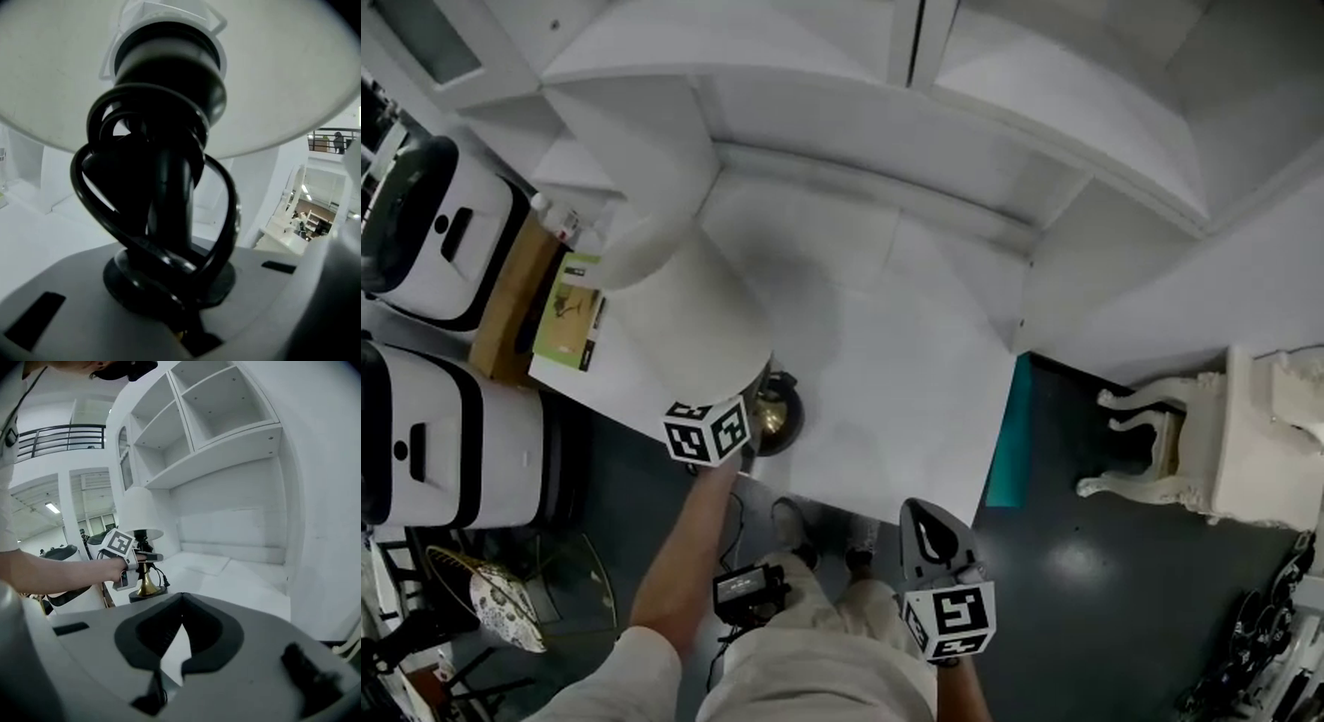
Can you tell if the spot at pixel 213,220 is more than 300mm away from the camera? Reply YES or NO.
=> YES
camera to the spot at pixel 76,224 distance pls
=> 200mm
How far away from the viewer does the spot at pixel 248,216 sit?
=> 425mm
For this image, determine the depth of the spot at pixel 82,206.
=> 269mm
